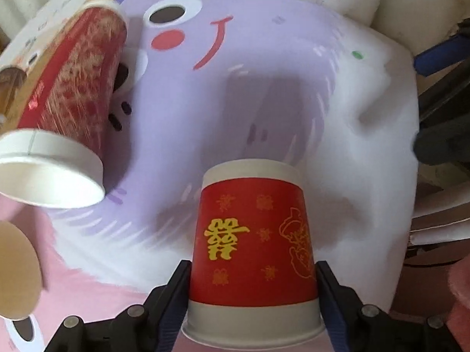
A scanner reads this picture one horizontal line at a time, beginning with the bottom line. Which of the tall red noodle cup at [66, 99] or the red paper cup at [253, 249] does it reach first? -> the red paper cup
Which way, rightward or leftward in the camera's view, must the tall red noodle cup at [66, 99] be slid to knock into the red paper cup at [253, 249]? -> rightward
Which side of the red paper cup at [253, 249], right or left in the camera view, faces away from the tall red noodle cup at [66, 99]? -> right
